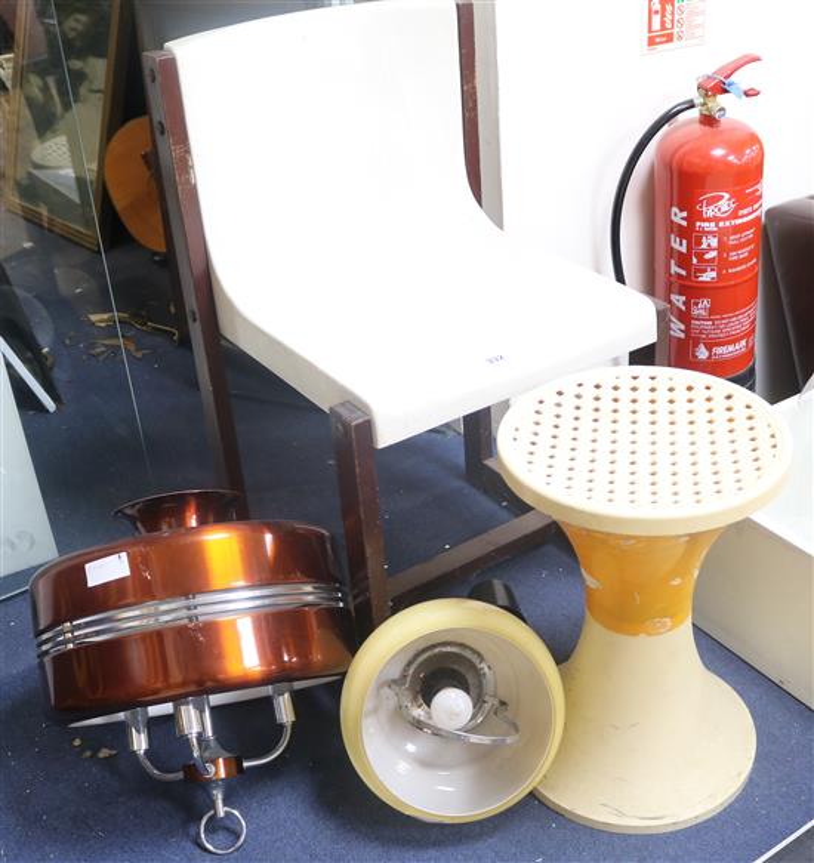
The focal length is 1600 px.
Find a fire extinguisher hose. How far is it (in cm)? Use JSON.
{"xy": [629, 175], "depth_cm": 246.7}
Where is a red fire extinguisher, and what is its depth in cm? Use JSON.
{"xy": [706, 230], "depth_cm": 243.3}
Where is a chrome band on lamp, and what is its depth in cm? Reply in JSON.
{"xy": [187, 613], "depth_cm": 191.6}
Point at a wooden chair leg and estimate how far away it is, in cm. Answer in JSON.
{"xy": [193, 261], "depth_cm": 215.5}
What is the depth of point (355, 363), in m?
2.007
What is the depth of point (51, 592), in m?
1.964
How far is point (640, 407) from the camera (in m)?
1.962
